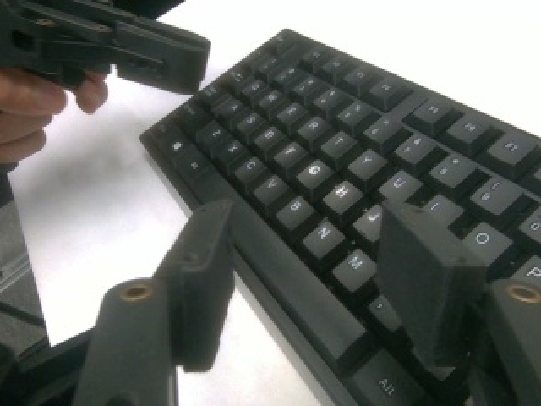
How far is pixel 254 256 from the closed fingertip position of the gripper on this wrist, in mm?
49

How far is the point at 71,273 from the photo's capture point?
206 millimetres

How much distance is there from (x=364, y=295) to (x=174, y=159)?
5.21 inches

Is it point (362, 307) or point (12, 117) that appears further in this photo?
point (12, 117)

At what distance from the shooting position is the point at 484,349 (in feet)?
0.216

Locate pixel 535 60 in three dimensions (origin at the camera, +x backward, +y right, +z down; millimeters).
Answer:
(-190, 139, -75)

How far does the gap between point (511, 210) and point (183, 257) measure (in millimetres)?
120

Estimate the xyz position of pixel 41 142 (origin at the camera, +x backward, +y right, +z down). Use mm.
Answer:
(-221, -138, -36)

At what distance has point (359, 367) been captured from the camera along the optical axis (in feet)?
0.387

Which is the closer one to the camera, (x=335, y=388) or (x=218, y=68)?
(x=335, y=388)

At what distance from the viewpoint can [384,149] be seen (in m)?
0.168

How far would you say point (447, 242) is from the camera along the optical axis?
76mm

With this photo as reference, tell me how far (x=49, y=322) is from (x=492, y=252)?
20.7cm

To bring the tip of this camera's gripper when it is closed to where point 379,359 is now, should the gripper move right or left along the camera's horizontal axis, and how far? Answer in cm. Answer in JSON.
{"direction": "right", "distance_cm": 2.5}

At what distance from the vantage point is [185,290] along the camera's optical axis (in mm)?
70

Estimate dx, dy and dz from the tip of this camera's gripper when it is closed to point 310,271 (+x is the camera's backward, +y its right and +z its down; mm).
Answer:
(-30, 6, 18)

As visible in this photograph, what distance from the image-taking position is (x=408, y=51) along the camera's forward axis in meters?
0.224

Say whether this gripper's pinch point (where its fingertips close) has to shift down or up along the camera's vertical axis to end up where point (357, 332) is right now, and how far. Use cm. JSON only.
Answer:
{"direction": "down", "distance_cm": 3.5}

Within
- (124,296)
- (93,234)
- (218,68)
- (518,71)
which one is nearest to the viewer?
(124,296)

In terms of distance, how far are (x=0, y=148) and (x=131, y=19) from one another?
0.338 feet

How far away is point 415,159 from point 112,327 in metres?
0.136

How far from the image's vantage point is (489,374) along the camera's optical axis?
0.211ft

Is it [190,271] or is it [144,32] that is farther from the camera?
[144,32]

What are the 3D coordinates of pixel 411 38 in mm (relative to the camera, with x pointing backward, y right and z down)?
(-231, 89, -104)

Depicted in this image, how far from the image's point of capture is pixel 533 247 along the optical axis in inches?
4.84

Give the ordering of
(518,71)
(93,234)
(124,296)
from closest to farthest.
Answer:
(124,296) < (518,71) < (93,234)
